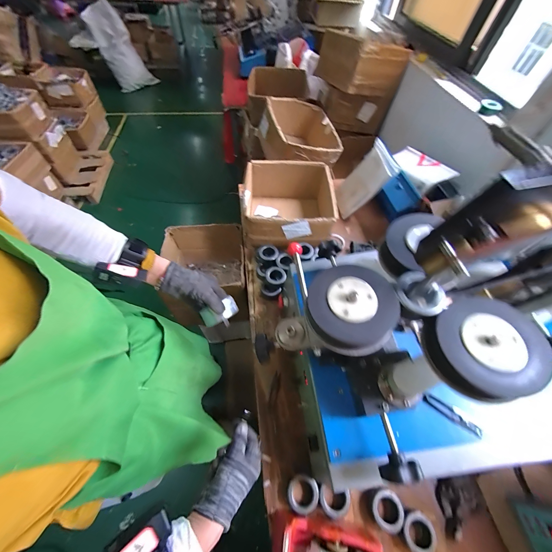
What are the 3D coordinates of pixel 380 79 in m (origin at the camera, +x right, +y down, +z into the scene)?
(0.481, -0.907, 1.095)

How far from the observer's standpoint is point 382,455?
424 mm

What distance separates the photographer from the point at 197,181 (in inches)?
87.46

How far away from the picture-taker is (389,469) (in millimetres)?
386

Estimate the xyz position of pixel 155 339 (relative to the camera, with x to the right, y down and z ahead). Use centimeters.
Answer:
(-20.9, 11.1, 41.2)

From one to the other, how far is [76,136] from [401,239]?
264.4 centimetres

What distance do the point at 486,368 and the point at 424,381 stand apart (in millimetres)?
98

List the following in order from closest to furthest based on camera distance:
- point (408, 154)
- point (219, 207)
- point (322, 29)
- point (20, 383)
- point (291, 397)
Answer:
point (20, 383) → point (291, 397) → point (408, 154) → point (322, 29) → point (219, 207)

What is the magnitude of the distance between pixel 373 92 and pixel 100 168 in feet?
7.027

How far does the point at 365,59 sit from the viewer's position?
1015mm

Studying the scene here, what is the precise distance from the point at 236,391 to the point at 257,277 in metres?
0.657

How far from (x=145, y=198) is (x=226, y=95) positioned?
1.060 m

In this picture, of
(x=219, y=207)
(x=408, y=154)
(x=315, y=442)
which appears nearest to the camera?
(x=315, y=442)

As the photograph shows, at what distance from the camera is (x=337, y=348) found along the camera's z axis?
1.166 ft

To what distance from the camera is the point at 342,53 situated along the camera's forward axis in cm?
110.7

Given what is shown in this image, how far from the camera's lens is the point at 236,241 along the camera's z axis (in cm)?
113.5

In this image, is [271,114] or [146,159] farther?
[146,159]

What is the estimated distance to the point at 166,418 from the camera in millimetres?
385

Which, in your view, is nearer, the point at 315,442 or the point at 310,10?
the point at 315,442

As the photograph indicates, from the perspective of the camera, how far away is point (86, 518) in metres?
0.311

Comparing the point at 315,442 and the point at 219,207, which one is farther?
the point at 219,207

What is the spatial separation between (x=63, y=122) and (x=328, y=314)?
267.6 centimetres

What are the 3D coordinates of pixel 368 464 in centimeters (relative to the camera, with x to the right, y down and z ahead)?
(16.3, 33.2, 41.8)
